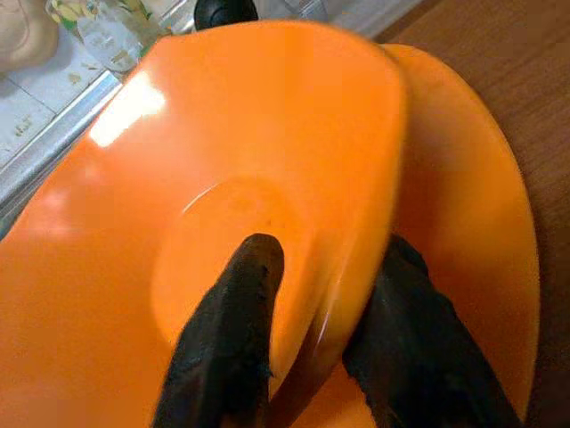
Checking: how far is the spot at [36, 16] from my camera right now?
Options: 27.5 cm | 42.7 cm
42.7 cm
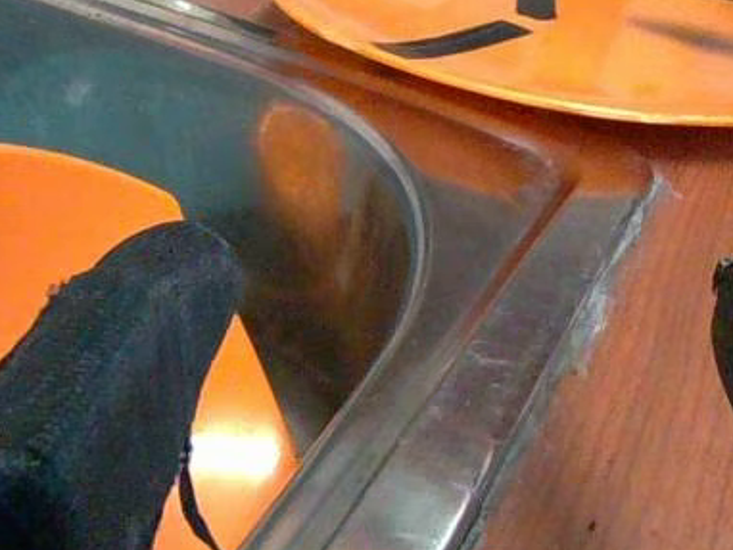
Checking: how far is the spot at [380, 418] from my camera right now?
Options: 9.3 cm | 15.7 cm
15.7 cm
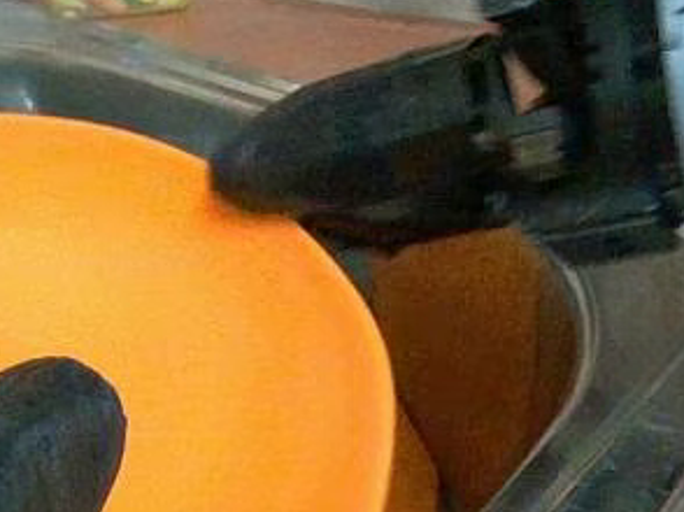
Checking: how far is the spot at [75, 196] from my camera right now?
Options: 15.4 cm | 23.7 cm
23.7 cm
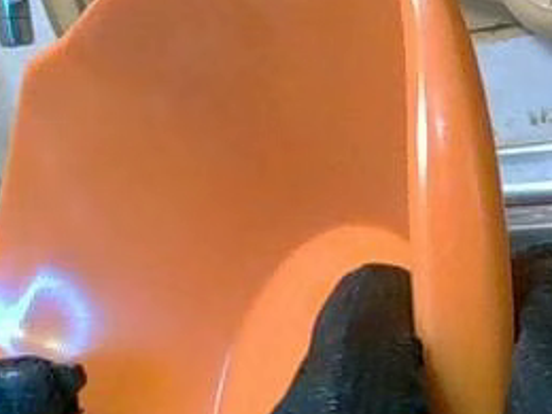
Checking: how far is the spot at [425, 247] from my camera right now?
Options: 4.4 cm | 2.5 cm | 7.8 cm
7.8 cm
